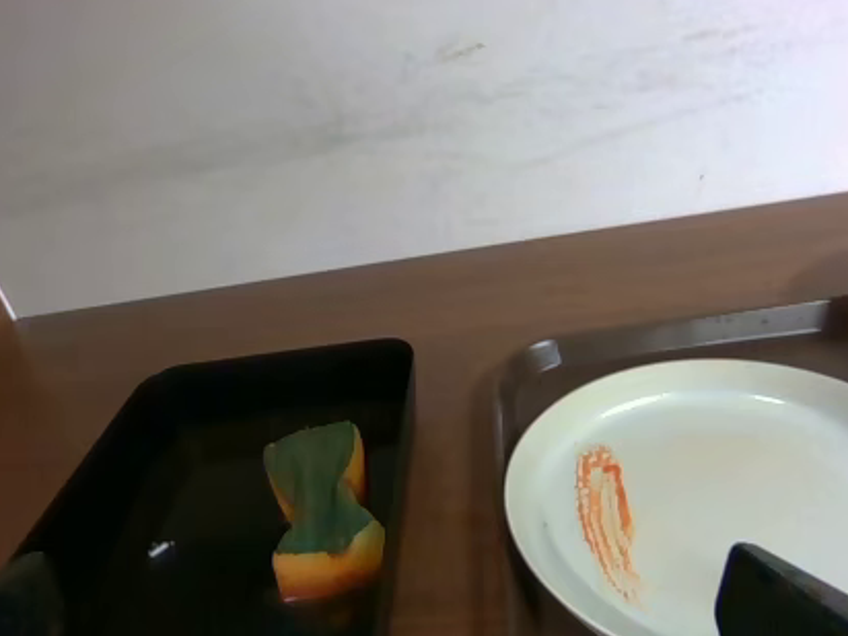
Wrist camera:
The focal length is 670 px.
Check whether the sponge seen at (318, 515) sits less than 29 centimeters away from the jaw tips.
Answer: Yep.
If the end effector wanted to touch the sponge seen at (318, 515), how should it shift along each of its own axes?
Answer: 3.5 centimeters left, 13.6 centimeters down, 17.6 centimeters forward.
